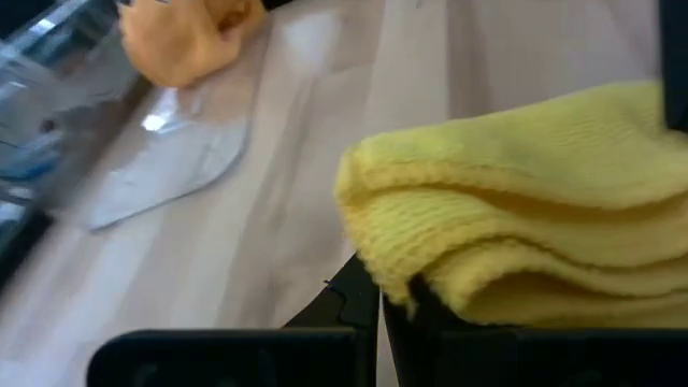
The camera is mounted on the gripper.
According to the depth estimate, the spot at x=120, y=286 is 19.4 centimeters from the camera.
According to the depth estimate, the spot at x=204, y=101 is 29.3 centimeters from the camera.
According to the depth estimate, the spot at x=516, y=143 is 9.2 centimeters from the camera.
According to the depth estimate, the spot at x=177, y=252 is 19.1 centimeters from the camera.
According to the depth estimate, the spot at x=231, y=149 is 22.8 centimeters from the camera.
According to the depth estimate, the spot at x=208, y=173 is 22.4 centimeters from the camera.
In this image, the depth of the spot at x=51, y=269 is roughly 23.9 centimeters.
